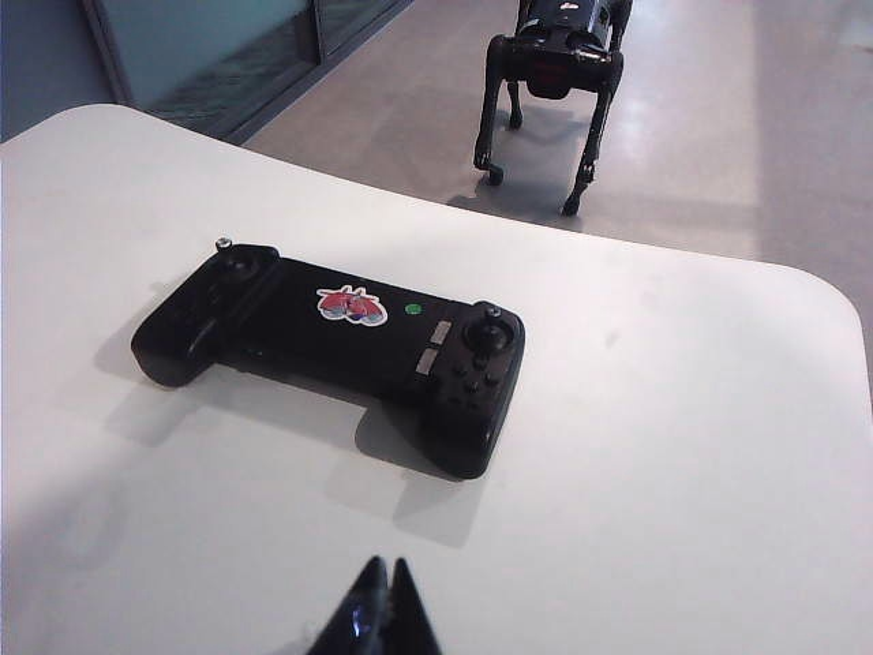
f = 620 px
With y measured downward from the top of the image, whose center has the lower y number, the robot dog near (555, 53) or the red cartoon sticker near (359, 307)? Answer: The robot dog.
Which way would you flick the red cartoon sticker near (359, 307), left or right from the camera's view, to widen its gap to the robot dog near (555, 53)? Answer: Left.
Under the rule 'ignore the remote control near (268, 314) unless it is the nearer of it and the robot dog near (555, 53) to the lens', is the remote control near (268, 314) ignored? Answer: No.
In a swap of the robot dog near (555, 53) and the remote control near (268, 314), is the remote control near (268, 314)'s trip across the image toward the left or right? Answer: Right.
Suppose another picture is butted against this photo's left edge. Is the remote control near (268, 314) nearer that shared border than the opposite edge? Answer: Yes.
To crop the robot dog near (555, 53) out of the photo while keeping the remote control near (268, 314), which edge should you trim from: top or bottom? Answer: Top.
